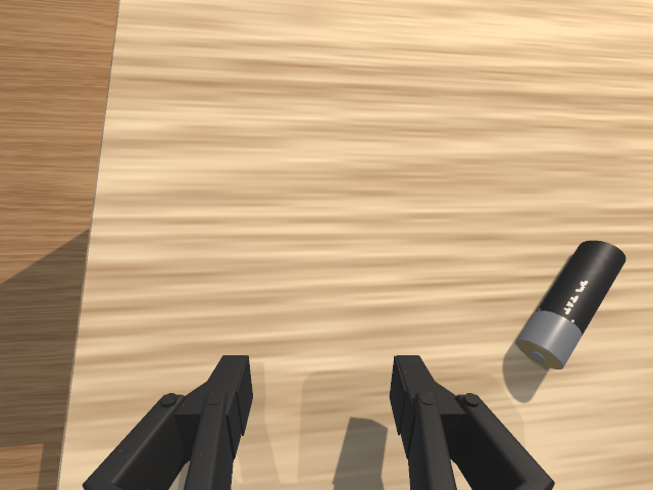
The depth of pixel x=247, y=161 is 6.7 inches.
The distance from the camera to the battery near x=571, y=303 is 6.0 inches.
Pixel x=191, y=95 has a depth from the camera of 6.9 inches.
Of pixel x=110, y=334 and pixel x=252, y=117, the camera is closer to pixel x=110, y=334.
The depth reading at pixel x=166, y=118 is 6.7 inches.
